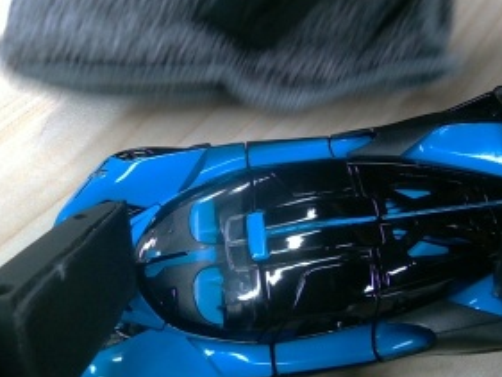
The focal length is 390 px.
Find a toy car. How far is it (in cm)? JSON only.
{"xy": [317, 240], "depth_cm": 9.0}
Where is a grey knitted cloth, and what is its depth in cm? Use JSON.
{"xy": [104, 34], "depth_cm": 11.1}
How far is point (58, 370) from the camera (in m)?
0.061
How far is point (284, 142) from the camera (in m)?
0.114
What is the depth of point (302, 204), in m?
0.093
